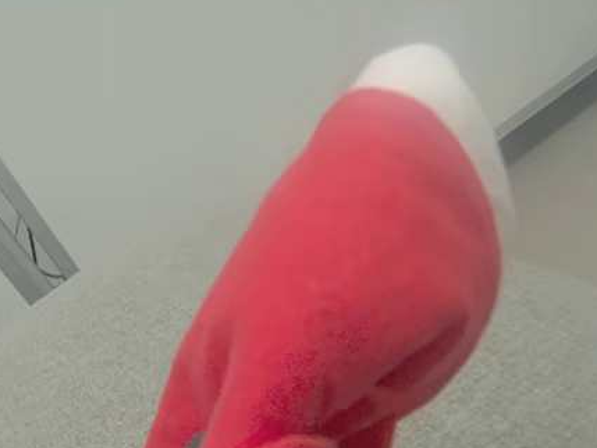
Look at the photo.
The point at (590,177) is less than 170 cm from camera, true? Yes
What's the distance to the point at (262,105) from the camera position? 84.3 cm or so.
ok so the point at (56,383) and the point at (521,418), which one is further away from the camera in this shot The point at (56,383) is further.
